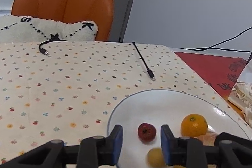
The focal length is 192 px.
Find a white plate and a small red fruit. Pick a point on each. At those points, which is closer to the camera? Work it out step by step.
White plate: pixel (134, 108), depth ≈ 26.5 cm
Small red fruit: pixel (147, 132), depth ≈ 23.7 cm
Comparison: 23.7 < 26.5
Closer: small red fruit
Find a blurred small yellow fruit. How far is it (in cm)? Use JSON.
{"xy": [155, 158], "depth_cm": 21.5}
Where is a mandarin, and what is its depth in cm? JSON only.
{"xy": [194, 124], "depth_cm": 25.4}
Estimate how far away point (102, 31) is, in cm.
76.0
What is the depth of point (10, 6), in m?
1.21
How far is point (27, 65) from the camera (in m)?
0.32
